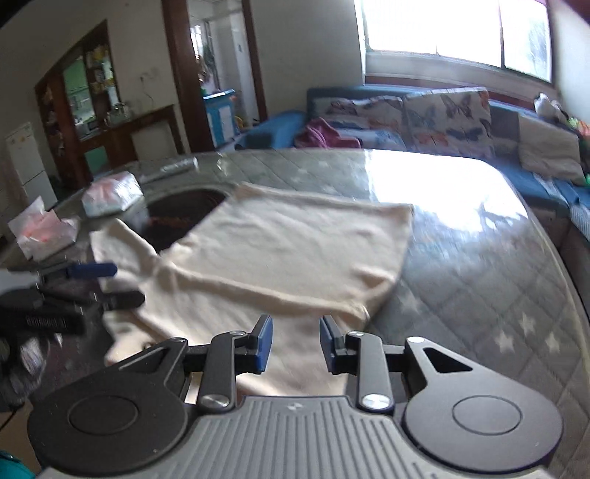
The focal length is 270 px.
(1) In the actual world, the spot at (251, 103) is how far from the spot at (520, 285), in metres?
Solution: approx 4.614 m
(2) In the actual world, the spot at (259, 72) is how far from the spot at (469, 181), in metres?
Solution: approx 1.962 m
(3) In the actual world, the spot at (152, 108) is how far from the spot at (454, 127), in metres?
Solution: approx 2.638 m
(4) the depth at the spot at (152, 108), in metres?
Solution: It's 2.181 m away.
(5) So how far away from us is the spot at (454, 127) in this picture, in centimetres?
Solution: Its depth is about 139.1 cm.
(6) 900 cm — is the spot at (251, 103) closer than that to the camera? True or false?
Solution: true
